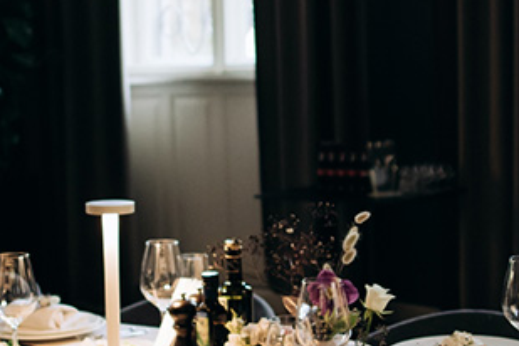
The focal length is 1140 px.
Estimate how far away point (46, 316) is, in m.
2.88
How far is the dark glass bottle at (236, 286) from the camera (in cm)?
229.7
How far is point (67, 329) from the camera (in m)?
2.85
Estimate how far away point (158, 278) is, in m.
2.40
